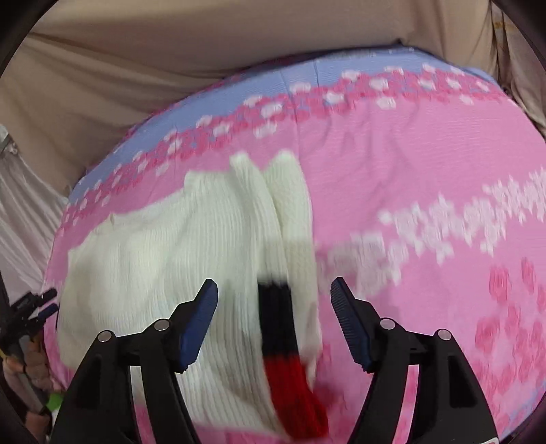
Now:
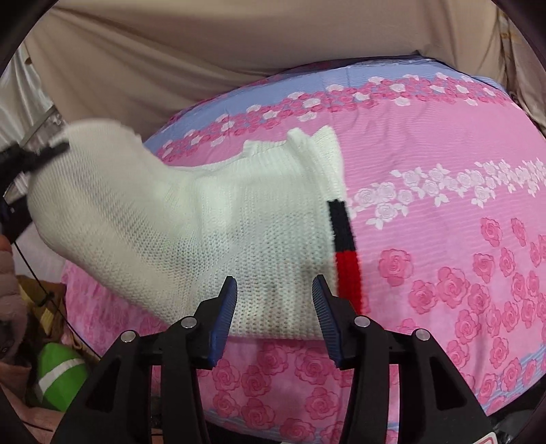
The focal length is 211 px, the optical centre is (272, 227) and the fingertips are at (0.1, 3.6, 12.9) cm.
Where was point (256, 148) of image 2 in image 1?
[198, 183]
